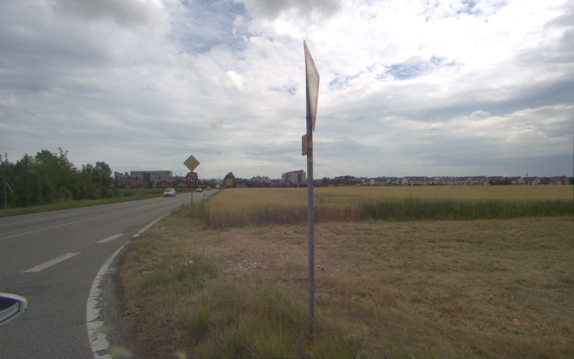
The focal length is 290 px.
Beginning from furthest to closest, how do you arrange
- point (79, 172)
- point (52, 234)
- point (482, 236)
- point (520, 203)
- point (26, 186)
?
point (79, 172) > point (26, 186) > point (520, 203) > point (52, 234) > point (482, 236)

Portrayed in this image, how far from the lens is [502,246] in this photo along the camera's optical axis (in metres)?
8.06

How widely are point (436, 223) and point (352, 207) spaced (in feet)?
11.8

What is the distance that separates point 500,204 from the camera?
1559 cm

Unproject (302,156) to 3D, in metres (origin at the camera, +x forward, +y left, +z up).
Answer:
(3.05, -0.15, 0.29)

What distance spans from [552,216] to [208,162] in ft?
61.3

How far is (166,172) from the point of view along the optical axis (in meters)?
14.8

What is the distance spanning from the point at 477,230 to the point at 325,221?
565 centimetres

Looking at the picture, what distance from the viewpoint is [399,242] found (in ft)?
27.7

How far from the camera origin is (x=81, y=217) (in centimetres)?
1616

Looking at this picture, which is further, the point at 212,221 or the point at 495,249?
the point at 212,221

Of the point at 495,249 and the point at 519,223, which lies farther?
the point at 519,223

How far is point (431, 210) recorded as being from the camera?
47.5ft

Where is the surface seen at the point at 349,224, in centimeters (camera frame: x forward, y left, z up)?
(1173, -247, -153)

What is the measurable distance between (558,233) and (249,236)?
10.6 m

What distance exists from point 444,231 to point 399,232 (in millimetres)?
1668

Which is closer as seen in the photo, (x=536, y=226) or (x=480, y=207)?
(x=536, y=226)

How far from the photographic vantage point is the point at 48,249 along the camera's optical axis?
24.3 ft

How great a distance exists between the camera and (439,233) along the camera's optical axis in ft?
33.4

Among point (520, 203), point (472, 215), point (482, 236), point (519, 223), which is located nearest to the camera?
point (482, 236)

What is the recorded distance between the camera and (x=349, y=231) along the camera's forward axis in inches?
397

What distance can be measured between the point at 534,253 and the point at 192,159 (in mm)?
13937

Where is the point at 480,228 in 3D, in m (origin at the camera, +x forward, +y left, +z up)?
(11.06, -7.29, -1.57)
